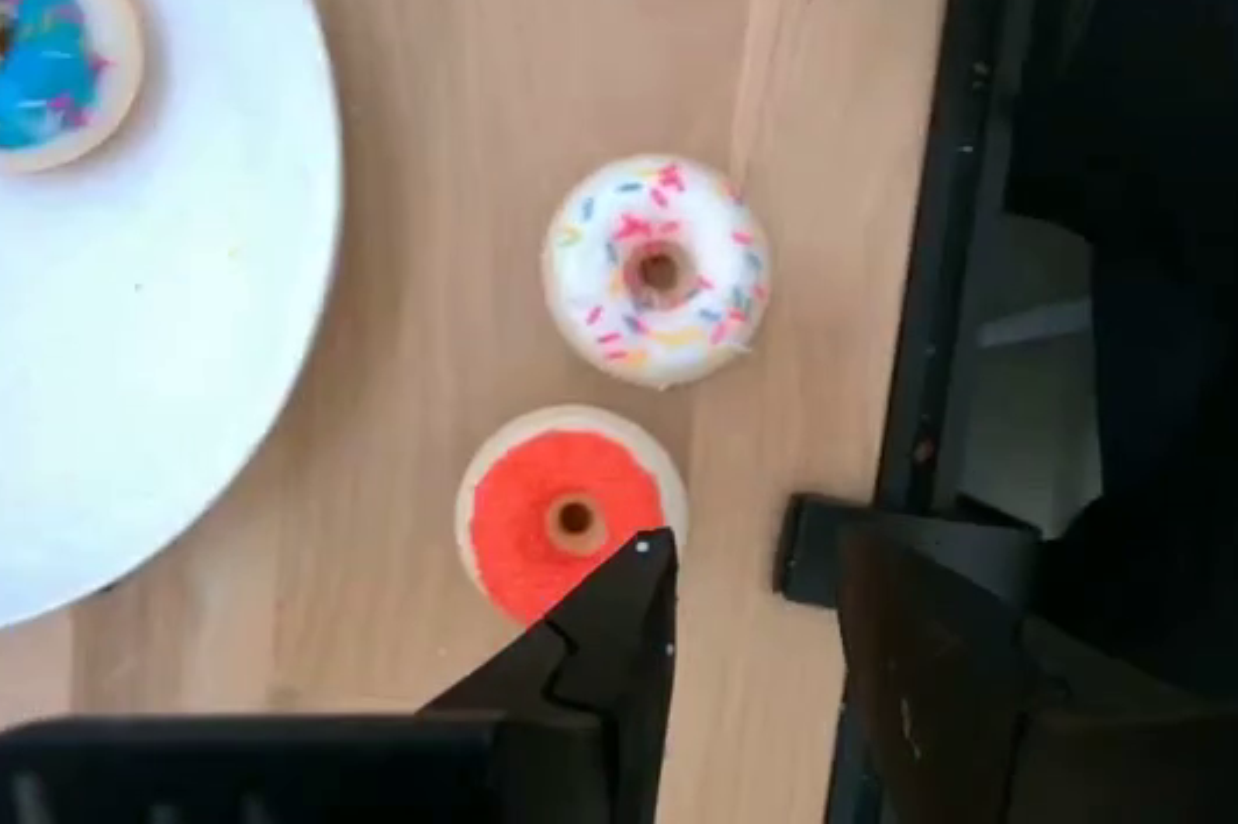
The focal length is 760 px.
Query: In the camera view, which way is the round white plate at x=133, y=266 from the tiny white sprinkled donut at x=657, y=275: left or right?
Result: left
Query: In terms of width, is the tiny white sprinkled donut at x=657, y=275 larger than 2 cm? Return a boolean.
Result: true
